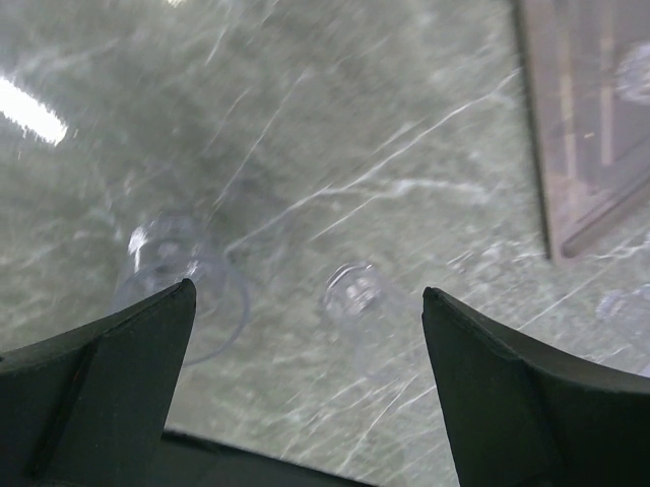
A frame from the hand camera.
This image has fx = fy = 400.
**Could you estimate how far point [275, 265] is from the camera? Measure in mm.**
~283 mm.

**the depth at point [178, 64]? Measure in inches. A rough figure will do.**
~8 in.

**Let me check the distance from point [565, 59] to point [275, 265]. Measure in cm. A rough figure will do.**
~27 cm.

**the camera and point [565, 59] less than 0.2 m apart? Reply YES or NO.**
NO.

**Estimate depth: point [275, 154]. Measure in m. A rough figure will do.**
~0.25 m.

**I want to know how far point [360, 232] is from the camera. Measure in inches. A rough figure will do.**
~12 in.

